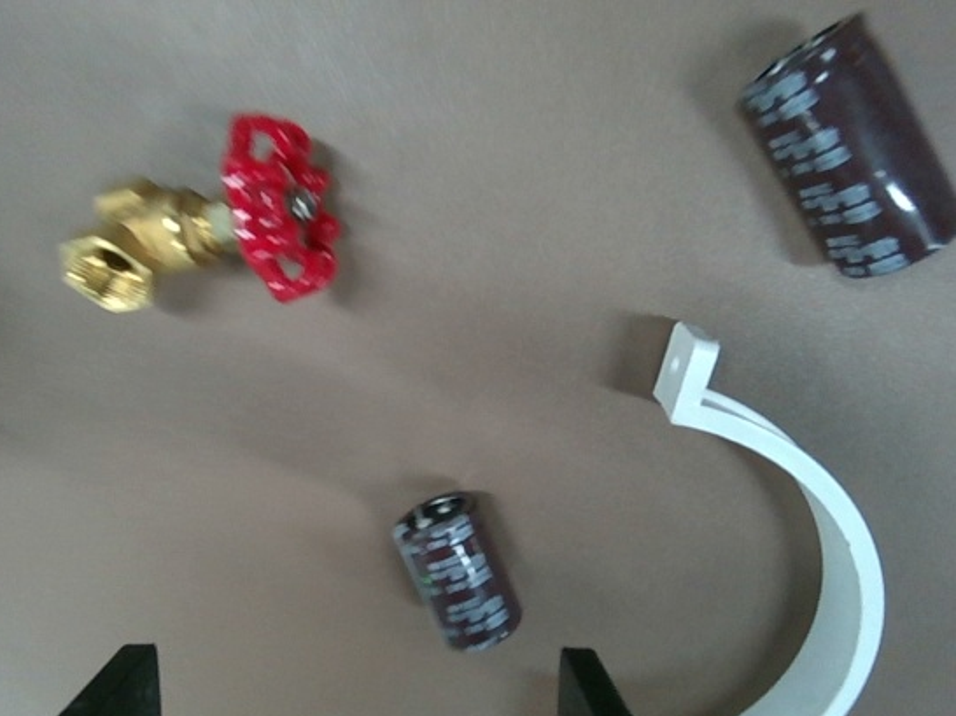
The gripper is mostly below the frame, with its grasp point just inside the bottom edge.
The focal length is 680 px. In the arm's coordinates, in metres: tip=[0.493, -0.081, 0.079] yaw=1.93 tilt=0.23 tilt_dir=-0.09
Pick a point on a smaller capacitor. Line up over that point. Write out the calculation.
Smaller capacitor: pixel (459, 571)
Going straight down, the gripper lands at: (396, 530)
Offset right in the picture ≈ 0.022 m
Offset up in the picture ≈ -0.003 m
Picture right, in the arm's axes = (cos(yaw), sin(yaw)) = (cos(1.93), sin(1.93)) = (-0.352, 0.936)
Picture up, in the arm's axes = (-sin(yaw), cos(yaw)) = (-0.936, -0.352)
Move = offset right × picture right + offset up × picture up = 0.022 × (-0.352, 0.936) + (-0.003) × (-0.936, -0.352) = (-0.005, 0.022) m
Goal = tip + move = (0.493, -0.081) + (-0.005, 0.022) = (0.488, -0.059) m
Length of the move = √((-0.005)² + 0.022²) = 0.023 m
Lined up to begin with (within 0.02 m)? 0.023 ≥ 0.02, so no
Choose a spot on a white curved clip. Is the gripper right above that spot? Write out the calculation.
White curved clip: pixel (850, 596)
Going straight down, the gripper lands at: (396, 530)
Offset right in the picture ≈ 0.149 m
Offset up in the picture ≈ -0.011 m
Picture right, in the arm's axes = (cos(yaw), sin(yaw)) = (cos(1.93), sin(1.93)) = (-0.352, 0.936)
Picture up, in the arm's axes = (-sin(yaw), cos(yaw)) = (-0.936, -0.352)
Move = offset right × picture right + offset up × picture up = 0.149 × (-0.352, 0.936) + (-0.011) × (-0.936, -0.352) = (-0.042, 0.143) m
Goal = tip + move = (0.493, -0.081) + (-0.042, 0.143) = (0.451, 0.062) m
Length of the move = √((-0.042)² + 0.143²) = 0.149 m
Lined up (within 0.02 m)? 0.149 ≥ 0.02, so no
